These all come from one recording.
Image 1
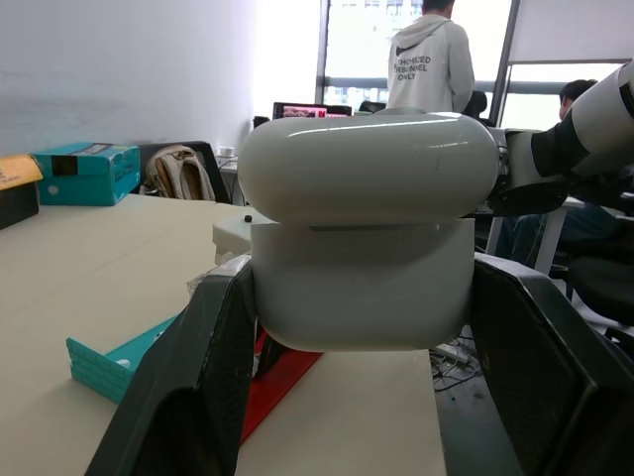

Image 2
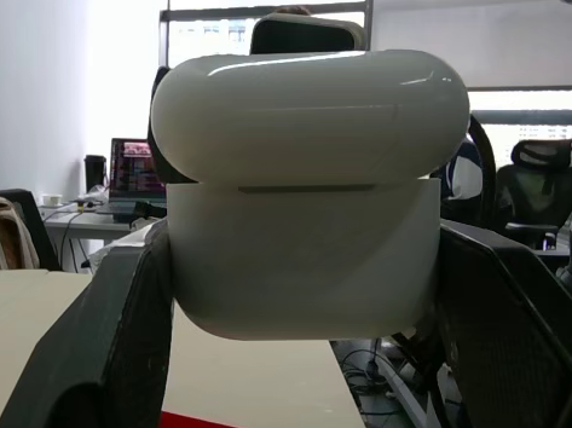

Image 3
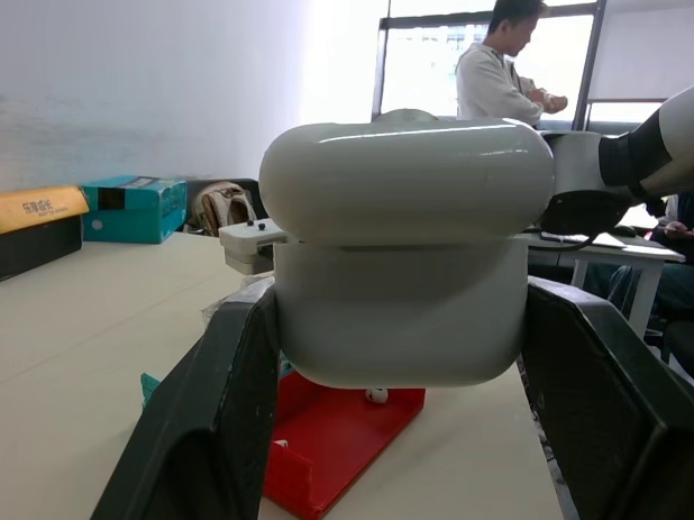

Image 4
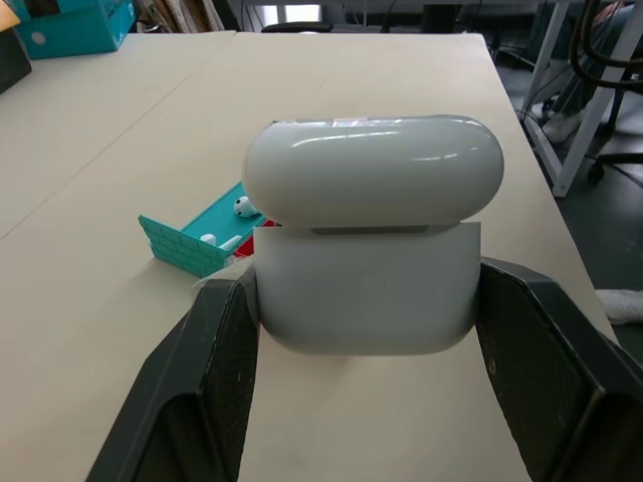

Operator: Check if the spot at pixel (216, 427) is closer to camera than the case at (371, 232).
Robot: yes
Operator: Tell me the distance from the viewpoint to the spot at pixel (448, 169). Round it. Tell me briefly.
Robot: Somewhere near 3 in.
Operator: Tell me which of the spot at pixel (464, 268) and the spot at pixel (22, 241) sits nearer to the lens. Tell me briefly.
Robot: I'd say the spot at pixel (464, 268).
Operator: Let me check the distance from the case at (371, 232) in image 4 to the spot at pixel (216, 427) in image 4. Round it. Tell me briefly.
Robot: They're about 2 in apart.
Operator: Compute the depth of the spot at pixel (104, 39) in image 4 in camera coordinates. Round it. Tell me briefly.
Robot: It's 26 in away.
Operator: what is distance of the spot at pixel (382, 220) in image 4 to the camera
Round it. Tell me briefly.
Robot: The spot at pixel (382, 220) in image 4 sits about 3 in away.
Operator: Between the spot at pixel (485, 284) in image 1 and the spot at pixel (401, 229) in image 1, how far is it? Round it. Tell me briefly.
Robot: Roughly 1 in in a straight line.
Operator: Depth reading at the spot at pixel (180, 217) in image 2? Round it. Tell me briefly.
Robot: About 4 in.
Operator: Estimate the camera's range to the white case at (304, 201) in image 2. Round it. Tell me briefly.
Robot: 3 in from the camera.
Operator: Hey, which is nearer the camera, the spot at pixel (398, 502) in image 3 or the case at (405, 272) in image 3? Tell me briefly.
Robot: The nearer one is the case at (405, 272) in image 3.
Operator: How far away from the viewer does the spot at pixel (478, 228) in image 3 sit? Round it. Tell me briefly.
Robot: It's roughly 3 in from the lens.
